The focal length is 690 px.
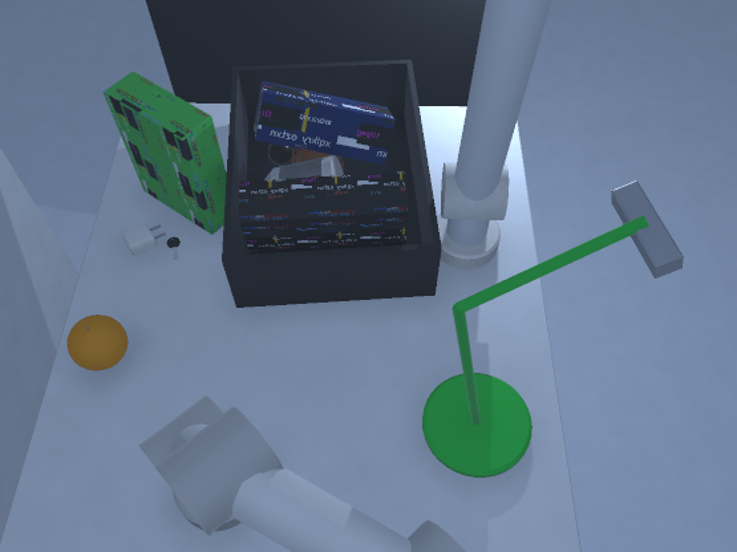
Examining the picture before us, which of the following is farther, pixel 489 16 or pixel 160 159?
pixel 160 159

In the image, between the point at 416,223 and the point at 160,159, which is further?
the point at 416,223

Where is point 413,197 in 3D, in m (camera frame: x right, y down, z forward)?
(0.076, -0.132, 1.157)

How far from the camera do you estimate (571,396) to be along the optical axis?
174.2 centimetres

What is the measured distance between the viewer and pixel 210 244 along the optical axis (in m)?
1.107

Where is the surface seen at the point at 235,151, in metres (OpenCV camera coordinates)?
(-0.204, -0.191, 1.075)

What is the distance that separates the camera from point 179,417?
2.470 feet

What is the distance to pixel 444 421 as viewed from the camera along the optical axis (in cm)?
91.3

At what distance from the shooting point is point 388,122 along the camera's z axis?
1048 millimetres

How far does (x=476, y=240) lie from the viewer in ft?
3.450

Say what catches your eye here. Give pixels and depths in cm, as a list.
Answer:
- box [171, 149]: 98.7 cm

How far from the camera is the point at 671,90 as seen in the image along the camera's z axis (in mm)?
2398

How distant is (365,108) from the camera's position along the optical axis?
3.501ft

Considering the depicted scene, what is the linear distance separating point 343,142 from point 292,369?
0.349 m

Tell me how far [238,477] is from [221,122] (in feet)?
2.667

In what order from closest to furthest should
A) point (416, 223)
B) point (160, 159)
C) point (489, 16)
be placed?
1. point (489, 16)
2. point (160, 159)
3. point (416, 223)

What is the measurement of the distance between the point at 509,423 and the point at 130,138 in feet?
2.268

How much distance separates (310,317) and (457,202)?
27.5 centimetres
